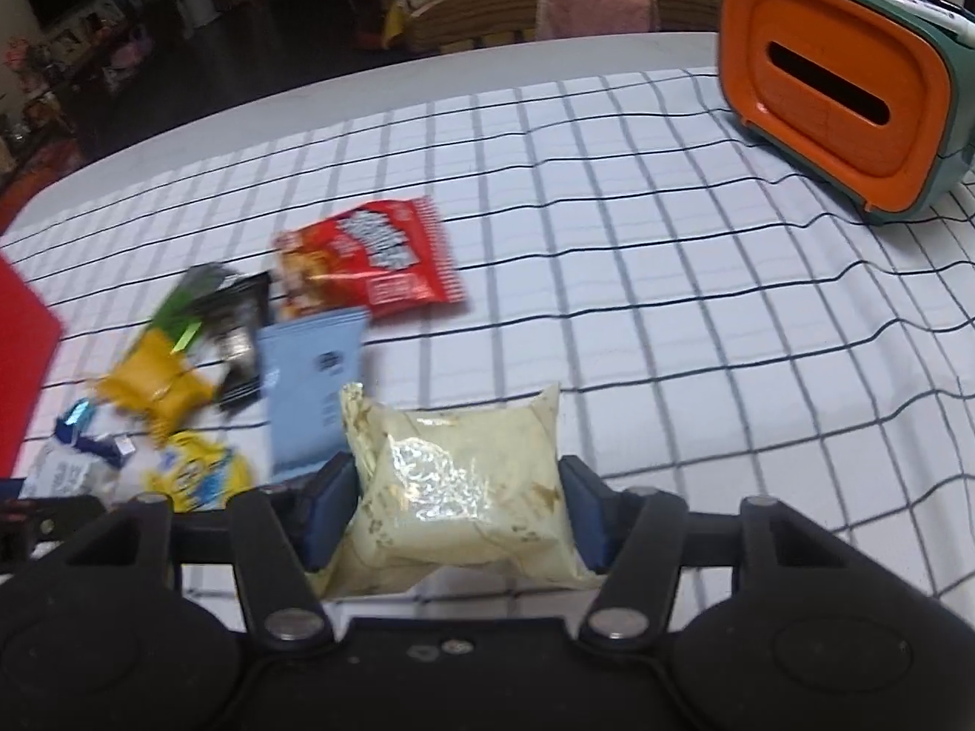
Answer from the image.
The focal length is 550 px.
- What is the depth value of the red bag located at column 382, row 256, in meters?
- Its depth is about 0.307 m.
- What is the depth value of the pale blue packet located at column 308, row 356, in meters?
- Its depth is about 0.272 m.
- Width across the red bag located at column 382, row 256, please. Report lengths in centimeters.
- Something like 9.9 cm.
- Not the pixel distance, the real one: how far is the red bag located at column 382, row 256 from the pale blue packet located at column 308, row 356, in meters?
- Roughly 0.073 m in a straight line.
